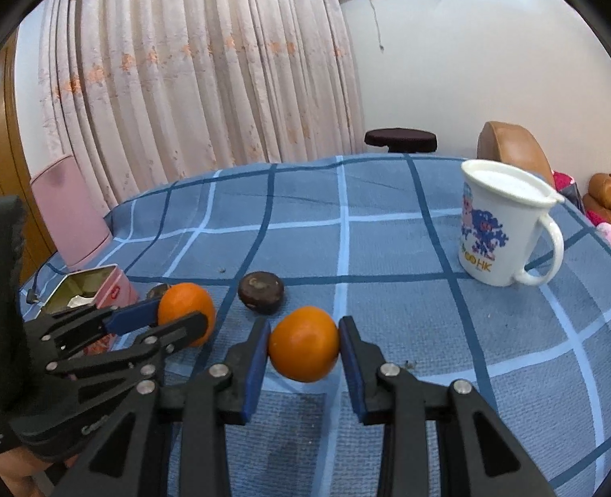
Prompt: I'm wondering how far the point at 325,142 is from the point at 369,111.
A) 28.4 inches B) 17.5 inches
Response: A

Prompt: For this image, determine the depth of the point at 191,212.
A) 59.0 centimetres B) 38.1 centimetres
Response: B

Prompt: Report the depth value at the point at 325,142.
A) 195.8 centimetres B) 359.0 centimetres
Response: A

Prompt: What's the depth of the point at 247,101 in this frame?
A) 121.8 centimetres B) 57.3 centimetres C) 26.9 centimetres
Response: A

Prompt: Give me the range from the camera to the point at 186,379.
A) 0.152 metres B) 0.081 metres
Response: A

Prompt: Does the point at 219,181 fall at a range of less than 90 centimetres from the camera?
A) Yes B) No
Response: A

